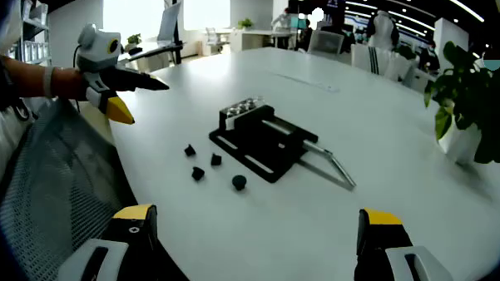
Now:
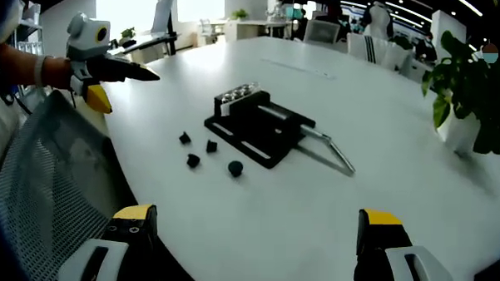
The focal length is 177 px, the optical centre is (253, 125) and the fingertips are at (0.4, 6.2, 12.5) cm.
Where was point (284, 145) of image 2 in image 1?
[287, 159]
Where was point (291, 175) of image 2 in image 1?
[293, 189]
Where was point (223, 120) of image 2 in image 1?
[227, 133]
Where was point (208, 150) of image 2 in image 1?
[212, 163]
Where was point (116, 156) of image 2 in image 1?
[121, 165]
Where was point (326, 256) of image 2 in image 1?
[325, 265]
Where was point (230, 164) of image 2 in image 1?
[234, 178]
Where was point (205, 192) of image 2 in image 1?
[209, 204]
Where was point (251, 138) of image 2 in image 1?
[255, 152]
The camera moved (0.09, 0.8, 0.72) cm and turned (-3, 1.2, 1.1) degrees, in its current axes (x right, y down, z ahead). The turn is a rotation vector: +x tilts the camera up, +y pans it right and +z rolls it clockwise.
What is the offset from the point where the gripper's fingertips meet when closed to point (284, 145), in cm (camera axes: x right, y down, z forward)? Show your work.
Match in image 1: (287, 159)
Lens distortion: small
Without the rotation = (287, 159) rotated by (3, -1.2, -1.1) degrees = (283, 149)
Shift in y = 149 - 145 = 4 px, too small to triangulate
Depth ≈ 24.6 cm
Right of the camera ≈ 4.5 cm
Down from the camera ≈ 2.8 cm
From the fingertips = (right, down, depth) - fingertips = (4.5, 2.8, 24.6) - (0.4, 6.2, 12.5) = (4.1, -3.4, 12.1) cm
Is that point where the fingertips would close? no
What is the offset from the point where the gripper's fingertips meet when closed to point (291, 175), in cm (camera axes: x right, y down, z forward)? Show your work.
Match in image 1: (293, 189)
Lens distortion: small
Without the rotation = (293, 189) rotated by (3, -1.2, -1.1) degrees = (290, 178)
Shift in y = 178 - 175 = 3 px, too small to triangulate
Depth ≈ 22.1 cm
Right of the camera ≈ 5.0 cm
Down from the camera ≈ 6.6 cm
From the fingertips = (right, down, depth) - fingertips = (5.0, 6.6, 22.1) - (0.4, 6.2, 12.5) = (4.6, 0.4, 9.6) cm
Is that point where the fingertips would close? no
